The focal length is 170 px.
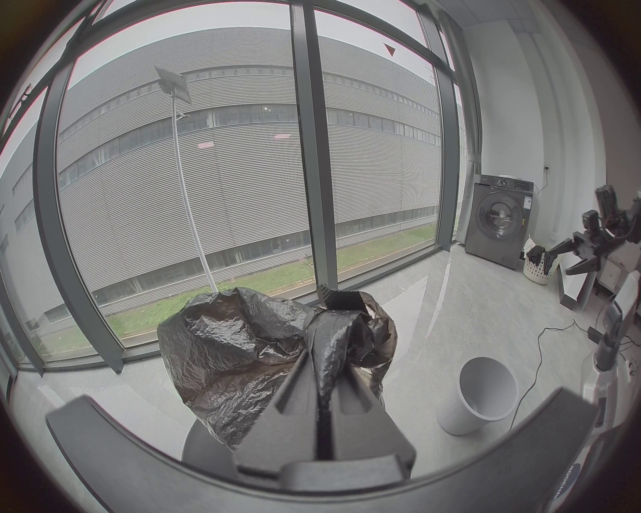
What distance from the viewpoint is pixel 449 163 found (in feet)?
4.15

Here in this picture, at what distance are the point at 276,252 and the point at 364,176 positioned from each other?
67.8 cm

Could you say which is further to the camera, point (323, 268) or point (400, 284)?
point (400, 284)

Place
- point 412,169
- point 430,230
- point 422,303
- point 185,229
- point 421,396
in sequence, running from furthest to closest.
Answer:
point 430,230
point 412,169
point 422,303
point 185,229
point 421,396

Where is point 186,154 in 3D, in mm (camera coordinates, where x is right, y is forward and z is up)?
(-561, 540, 432)

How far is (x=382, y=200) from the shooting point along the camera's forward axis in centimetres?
109.6

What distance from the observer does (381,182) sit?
1.05m

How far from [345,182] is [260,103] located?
0.59m

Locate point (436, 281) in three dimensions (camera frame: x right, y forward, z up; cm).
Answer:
(91.2, 120.3, -18.7)

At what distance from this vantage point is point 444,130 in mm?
1168

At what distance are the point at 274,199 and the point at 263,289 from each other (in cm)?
48.1

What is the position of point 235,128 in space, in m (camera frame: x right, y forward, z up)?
(-0.370, 0.599, 0.563)

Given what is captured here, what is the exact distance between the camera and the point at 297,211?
2.848ft

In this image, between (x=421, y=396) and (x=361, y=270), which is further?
(x=361, y=270)

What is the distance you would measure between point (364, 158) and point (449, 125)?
3.737ft

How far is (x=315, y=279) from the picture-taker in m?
1.05

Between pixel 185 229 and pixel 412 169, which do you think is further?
pixel 412 169

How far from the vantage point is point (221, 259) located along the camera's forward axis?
2.493ft

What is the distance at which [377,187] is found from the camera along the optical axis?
1041mm

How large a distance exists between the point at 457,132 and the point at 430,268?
129.2cm

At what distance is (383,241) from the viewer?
1229 millimetres

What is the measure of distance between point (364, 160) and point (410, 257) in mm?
961

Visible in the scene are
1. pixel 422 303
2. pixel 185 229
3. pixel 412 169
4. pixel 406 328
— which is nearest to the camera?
pixel 185 229
